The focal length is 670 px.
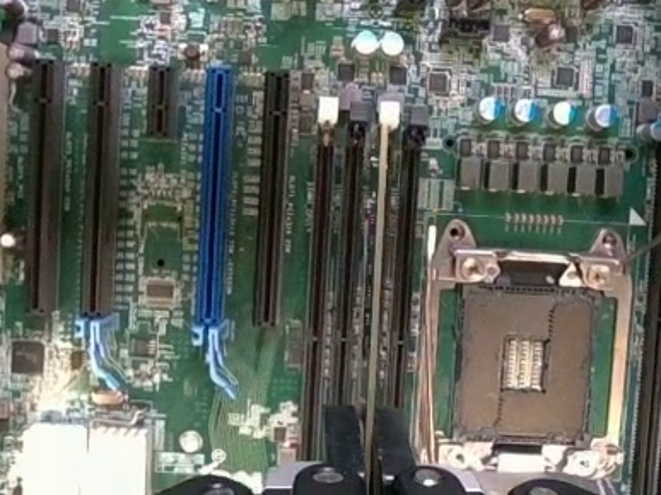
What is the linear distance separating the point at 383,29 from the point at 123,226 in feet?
0.384

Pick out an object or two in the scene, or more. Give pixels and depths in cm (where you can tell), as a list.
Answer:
- ram (374, 313)
- CPU socket (523, 357): 24.9 cm

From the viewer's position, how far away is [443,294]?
24.6cm

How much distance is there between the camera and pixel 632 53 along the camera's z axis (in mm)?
245

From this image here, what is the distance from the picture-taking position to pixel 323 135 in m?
0.236

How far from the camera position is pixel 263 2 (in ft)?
0.781

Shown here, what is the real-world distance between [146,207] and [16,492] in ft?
0.378

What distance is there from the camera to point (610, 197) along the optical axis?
242 mm

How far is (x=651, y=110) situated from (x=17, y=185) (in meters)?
0.230

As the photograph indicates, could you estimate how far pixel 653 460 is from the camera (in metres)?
0.252

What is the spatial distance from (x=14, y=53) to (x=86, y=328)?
0.097 m

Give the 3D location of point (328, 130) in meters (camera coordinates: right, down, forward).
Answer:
(-0.001, -0.040, 0.232)

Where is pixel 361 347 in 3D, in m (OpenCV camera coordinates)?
(0.011, 0.036, 0.244)

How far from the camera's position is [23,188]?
236 mm

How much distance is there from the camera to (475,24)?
0.233 meters
